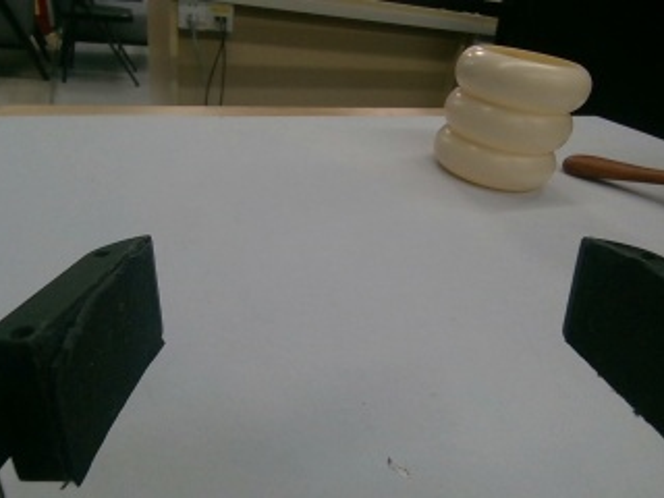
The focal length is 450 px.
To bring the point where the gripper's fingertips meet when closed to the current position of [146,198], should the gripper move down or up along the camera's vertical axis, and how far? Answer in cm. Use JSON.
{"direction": "up", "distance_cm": 3.4}

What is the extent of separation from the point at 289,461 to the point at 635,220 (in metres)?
0.356

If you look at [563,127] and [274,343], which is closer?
[274,343]

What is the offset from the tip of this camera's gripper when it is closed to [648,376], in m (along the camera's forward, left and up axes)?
(-0.027, -0.053, -0.022)

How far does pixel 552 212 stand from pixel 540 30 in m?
0.864

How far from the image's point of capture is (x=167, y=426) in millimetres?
148

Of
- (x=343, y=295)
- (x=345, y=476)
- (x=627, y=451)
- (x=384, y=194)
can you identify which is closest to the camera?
(x=345, y=476)

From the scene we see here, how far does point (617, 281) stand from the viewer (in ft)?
0.301

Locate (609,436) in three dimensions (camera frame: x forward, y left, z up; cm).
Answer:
(17.5, -10.6, -7.2)

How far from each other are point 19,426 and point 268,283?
16.3 cm

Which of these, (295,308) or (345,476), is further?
(295,308)

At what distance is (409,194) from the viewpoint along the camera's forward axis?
1.131 ft

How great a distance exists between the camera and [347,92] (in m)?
1.704

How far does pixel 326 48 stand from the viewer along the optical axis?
1.604m

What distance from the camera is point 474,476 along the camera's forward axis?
0.151 m

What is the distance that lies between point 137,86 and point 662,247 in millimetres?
3029

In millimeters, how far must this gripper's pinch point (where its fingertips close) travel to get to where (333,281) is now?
121

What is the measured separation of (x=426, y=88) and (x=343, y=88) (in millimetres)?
354

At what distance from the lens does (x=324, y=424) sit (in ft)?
0.519

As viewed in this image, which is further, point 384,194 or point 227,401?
point 384,194

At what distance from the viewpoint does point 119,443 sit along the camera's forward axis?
140 millimetres

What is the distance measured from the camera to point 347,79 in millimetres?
1681

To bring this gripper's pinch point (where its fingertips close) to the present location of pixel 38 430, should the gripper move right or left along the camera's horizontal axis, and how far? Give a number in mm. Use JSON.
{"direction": "left", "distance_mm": 46}

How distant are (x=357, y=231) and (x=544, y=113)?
0.599ft

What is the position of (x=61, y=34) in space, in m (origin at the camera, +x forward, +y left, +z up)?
(3.111, 1.929, 1.529)

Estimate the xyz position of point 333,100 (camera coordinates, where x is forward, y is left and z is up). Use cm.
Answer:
(170.0, -0.2, 56.0)

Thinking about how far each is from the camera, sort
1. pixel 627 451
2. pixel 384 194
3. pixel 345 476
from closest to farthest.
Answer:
pixel 345 476 < pixel 627 451 < pixel 384 194
